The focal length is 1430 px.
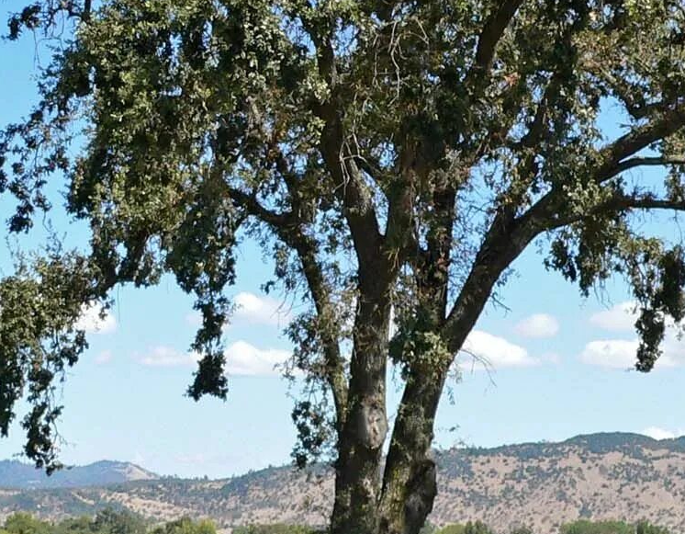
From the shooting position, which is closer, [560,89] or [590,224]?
[560,89]

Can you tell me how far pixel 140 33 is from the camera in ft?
61.0

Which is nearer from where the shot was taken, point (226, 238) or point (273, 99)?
point (273, 99)

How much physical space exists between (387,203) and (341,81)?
15.0ft

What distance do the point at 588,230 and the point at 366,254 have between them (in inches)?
173

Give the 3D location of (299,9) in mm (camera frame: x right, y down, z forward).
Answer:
(-579, -3486, 19236)

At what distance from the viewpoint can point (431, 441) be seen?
25585mm

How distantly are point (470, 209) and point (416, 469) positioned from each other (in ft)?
15.3

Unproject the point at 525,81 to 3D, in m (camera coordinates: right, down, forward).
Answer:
(2.93, -2.97, 22.66)

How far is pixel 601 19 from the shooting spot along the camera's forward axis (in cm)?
2071

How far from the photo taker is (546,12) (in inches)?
786

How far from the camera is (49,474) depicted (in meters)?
26.3

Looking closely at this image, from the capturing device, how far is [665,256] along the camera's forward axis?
28.4m

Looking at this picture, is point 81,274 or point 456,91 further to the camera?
point 81,274

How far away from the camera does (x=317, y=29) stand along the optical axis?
19.6 meters

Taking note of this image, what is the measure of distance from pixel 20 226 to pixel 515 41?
890 cm

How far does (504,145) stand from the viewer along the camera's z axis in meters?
24.2

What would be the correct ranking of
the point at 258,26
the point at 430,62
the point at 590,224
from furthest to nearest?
the point at 590,224
the point at 430,62
the point at 258,26

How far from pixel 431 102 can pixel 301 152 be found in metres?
4.25

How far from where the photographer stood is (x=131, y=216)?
76.6ft

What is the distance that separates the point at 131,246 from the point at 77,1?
4.31 m

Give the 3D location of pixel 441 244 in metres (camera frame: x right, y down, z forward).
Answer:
(1.68, -0.40, 24.36)

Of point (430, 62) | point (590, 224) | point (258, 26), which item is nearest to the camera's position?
point (258, 26)
